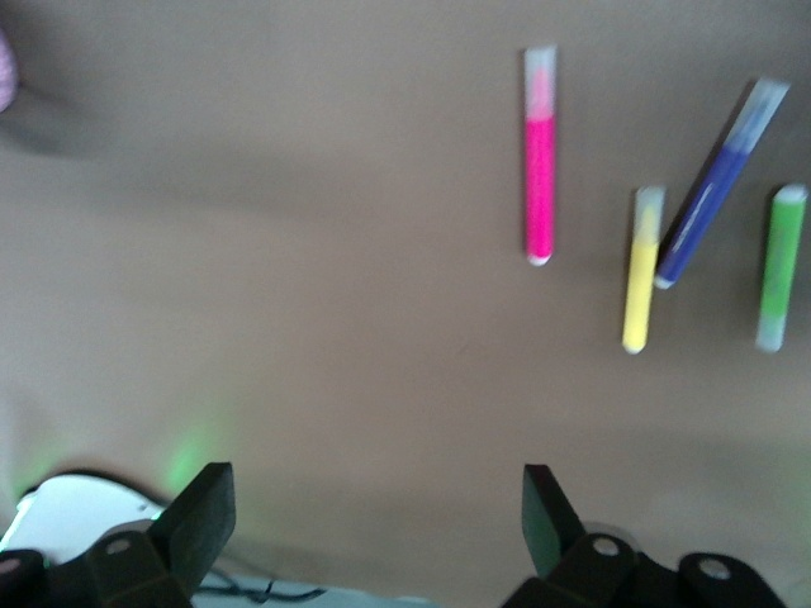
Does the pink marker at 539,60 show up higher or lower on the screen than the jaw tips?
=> higher
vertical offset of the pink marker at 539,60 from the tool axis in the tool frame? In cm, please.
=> 18.5 centimetres up
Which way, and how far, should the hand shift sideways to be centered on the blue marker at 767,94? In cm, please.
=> 20.1 centimetres to the right
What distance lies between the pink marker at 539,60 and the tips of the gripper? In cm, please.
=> roughly 23.0 centimetres
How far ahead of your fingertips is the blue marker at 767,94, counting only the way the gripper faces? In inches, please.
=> roughly 4.4 inches
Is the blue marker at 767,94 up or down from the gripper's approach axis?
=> up
